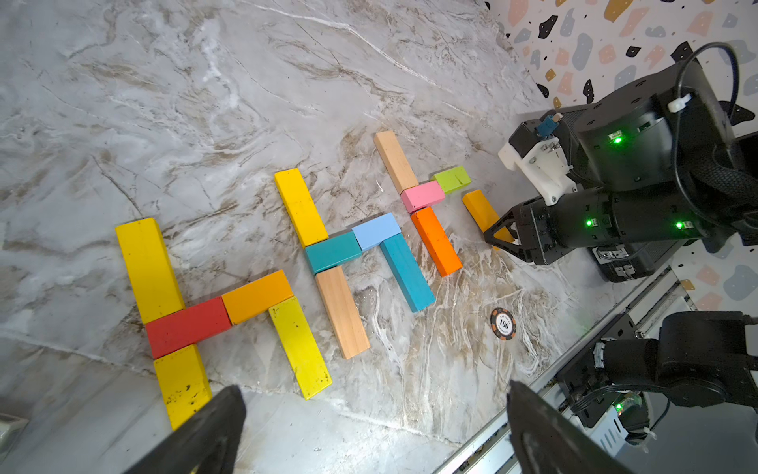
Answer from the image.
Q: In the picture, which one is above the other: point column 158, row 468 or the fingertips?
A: The fingertips.
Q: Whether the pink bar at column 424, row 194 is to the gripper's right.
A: Yep.
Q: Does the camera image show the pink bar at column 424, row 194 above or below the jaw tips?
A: Above.
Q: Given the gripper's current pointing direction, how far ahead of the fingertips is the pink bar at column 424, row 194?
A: 0.300m.
